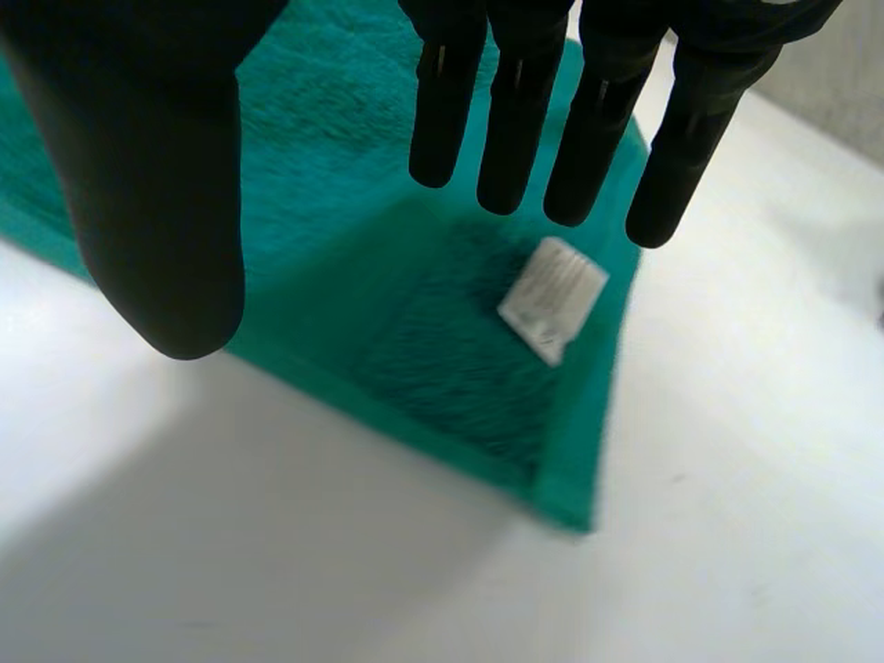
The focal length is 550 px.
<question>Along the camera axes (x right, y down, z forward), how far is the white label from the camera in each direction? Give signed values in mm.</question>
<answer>(35, -8, 167)</answer>
